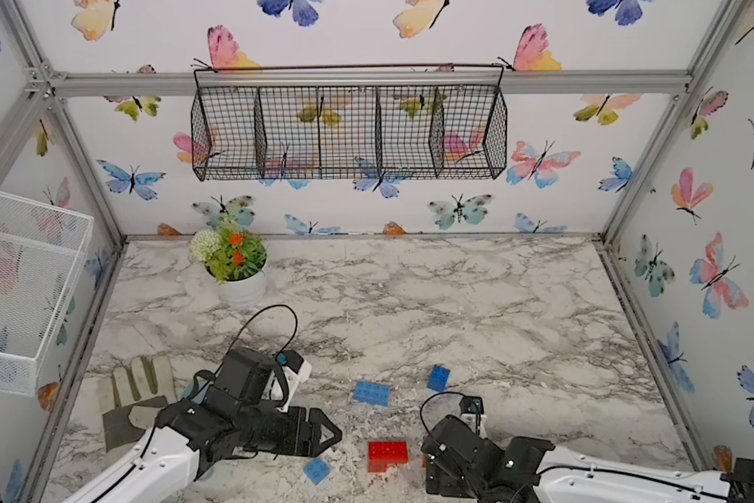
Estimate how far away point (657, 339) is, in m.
1.102
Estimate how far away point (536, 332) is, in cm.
106.7
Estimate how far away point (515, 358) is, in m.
1.028
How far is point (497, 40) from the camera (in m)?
0.917
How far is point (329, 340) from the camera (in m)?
1.048
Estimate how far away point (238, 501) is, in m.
0.853
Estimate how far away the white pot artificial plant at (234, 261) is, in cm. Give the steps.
Opposite edges: (209, 278), (260, 244)
Real size ~ 11.5 cm
Apparent size = sqrt((260 - 209)**2 + (278 - 244)**2) = 61 px
Focal length ~ 520 px
Distance = focal length * real size / apparent size = 520 * 11.5 / 61 = 98.0 cm
